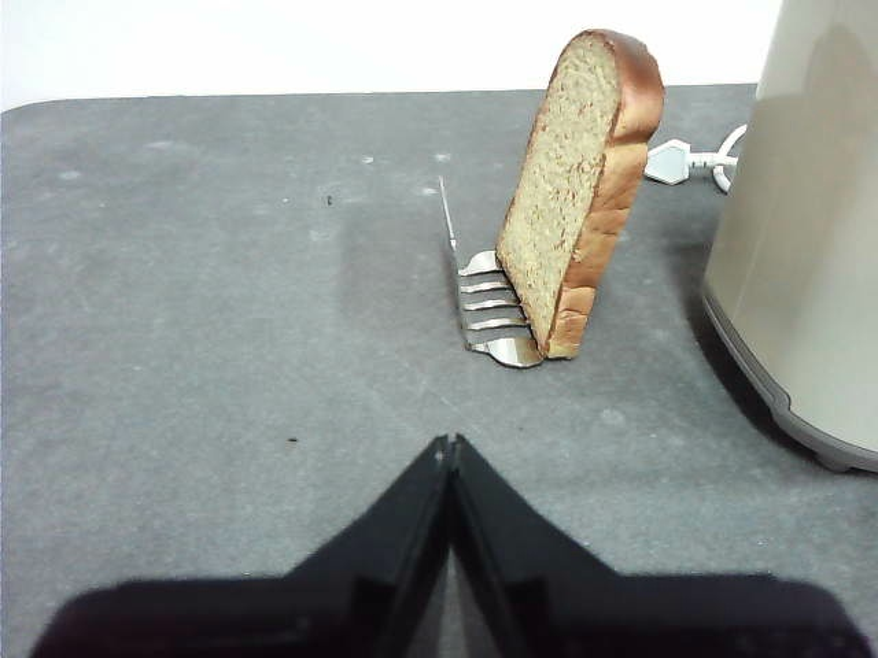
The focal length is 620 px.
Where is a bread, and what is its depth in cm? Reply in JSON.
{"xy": [598, 115], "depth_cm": 27.0}
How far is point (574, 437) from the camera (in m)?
0.28
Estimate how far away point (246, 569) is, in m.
0.22
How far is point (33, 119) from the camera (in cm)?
61.9
